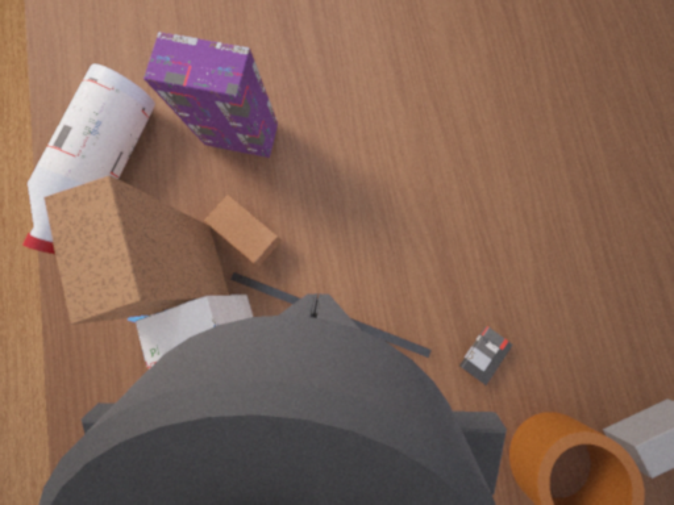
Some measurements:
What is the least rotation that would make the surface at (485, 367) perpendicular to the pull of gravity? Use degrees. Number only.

0

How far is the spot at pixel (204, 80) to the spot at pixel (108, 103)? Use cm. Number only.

14.7

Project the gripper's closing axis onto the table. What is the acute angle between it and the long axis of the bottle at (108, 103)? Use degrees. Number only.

70

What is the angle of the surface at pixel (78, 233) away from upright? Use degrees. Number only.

90

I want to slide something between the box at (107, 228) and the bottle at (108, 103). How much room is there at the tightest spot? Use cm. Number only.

7.7

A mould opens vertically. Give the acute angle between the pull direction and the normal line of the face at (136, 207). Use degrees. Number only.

90

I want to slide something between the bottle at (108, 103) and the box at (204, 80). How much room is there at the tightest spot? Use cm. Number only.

6.1

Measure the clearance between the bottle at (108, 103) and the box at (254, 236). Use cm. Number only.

11.8

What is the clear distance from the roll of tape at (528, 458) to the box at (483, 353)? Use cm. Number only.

5.8

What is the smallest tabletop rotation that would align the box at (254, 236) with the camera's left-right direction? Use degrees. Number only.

40

